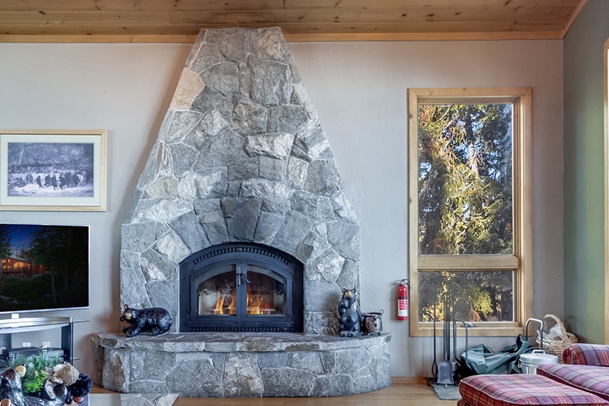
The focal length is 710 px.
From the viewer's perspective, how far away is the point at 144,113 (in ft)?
18.4

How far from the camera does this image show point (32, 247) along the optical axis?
196 inches

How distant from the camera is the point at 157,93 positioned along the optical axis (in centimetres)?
565

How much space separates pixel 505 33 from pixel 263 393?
11.1ft

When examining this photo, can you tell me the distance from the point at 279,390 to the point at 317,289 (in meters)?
0.87

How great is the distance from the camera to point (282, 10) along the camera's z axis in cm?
549

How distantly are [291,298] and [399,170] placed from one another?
1.33 metres

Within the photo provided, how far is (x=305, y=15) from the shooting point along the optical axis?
556 cm

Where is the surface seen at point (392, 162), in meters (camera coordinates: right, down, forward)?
(0.69, -0.31, 5.76)

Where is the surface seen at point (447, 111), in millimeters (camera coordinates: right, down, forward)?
(1130, -727, 5898)

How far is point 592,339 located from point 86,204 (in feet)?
12.9

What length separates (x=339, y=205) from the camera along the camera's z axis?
5569 mm

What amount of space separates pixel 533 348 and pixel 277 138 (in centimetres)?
253

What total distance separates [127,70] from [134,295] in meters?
1.81

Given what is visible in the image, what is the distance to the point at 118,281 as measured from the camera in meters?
5.49

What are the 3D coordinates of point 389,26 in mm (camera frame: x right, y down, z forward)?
(646, -1377, 5730)

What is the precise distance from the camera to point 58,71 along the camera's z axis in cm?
559

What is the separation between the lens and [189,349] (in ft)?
16.3
